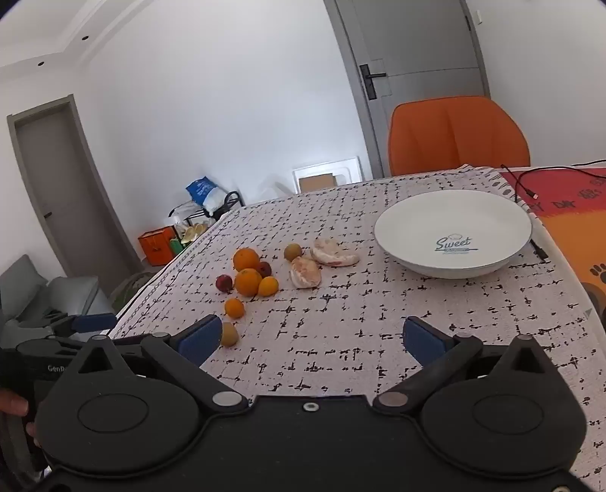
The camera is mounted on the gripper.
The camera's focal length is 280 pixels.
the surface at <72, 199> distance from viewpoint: 1.89m
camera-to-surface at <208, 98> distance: 1.76m
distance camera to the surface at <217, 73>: 1.65m
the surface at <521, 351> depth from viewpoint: 0.07m
